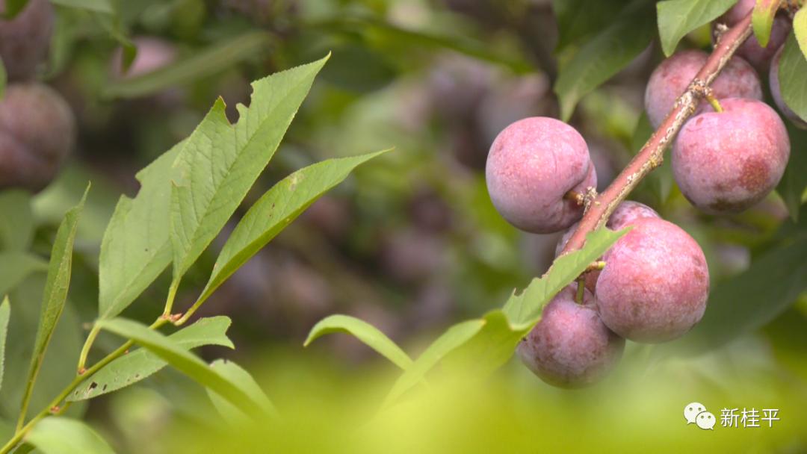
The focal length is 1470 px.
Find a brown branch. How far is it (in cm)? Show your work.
Location: (660, 135)
Opposite edges: (565, 253), (750, 13)
Apparent size = sqrt((750 - 565)^2 + (253 - 13)^2) = 303 px
Physical size: about 12.0 cm
Depth = focal length * physical size / apparent size = 1470 * 12.0 / 303 = 58.2 cm
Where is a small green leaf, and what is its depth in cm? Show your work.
Location: (54, 293)
Opposite edges: (23, 414), (88, 184)
Apparent size = sqrt((88 - 23)^2 + (414 - 184)^2) = 239 px
Physical size: about 9.0 cm
Depth = focal length * physical size / apparent size = 1470 * 9.0 / 239 = 55.4 cm
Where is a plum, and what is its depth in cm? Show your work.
Location: (653, 282)
Opposite edges: (634, 340), (672, 224)
Apparent size = sqrt((672 - 634)^2 + (340 - 224)^2) = 122 px
Physical size: about 4.6 cm
Depth = focal length * physical size / apparent size = 1470 * 4.6 / 122 = 55.4 cm
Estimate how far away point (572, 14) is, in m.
0.771
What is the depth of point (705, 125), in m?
0.590
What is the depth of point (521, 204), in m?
0.588
